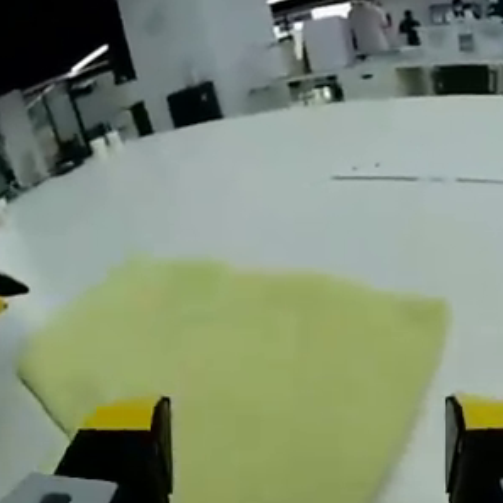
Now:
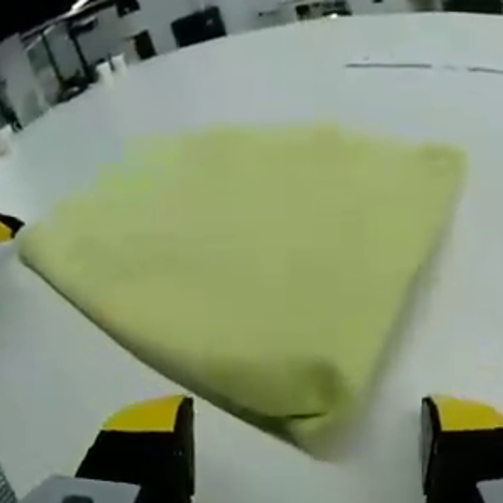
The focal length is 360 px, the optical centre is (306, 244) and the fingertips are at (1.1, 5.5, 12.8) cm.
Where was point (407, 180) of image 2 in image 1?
[386, 345]
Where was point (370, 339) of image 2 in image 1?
out of view
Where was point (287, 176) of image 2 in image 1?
[269, 334]
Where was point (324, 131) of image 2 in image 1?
[309, 277]
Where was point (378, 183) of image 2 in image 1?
[358, 350]
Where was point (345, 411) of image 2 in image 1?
out of view
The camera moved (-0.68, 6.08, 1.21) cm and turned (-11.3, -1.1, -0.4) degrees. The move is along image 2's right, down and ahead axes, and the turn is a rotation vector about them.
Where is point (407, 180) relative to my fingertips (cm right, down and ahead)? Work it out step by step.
Same point in image 1: (386, 345)
Lens distortion: too large to triangulate
Estimated depth: about 21.9 cm
Right of the camera: about 6.4 cm
Down from the camera: about -4.1 cm
From the fingertips = (right, down, depth) - fingertips = (6.4, -4.1, 21.9) - (1.1, 5.5, 12.8) = (5.3, -9.6, 9.1) cm
Would closing now pinch that exact spot? no
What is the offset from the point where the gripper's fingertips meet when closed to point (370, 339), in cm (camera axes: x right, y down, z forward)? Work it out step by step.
Same point in image 1: out of view, so can't triangulate
Estimated depth: about 13.9 cm
Right of the camera = (x - centre x) * depth / focal length = (370 - 306) * 13.9 / 360 = 2.5 cm
Down from the camera = (y - centre y) * depth / focal length = (339 - 244) * 13.9 / 360 = 3.7 cm
From the fingertips = (right, down, depth) - fingertips = (2.5, 3.7, 13.9) - (1.1, 5.5, 12.8) = (1.4, -1.8, 1.1) cm
Would closing now pinch that exact spot? maybe
